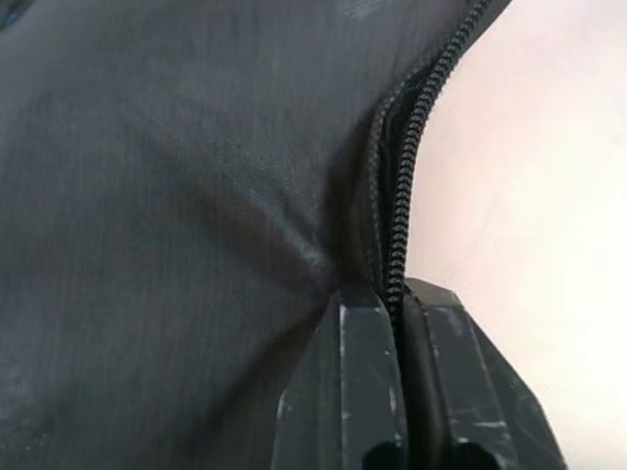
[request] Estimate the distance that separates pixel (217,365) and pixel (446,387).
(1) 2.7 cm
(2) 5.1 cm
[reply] (2)
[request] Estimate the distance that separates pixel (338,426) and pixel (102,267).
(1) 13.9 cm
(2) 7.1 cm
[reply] (2)
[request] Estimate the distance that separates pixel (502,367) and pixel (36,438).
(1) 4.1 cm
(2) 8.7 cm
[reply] (2)
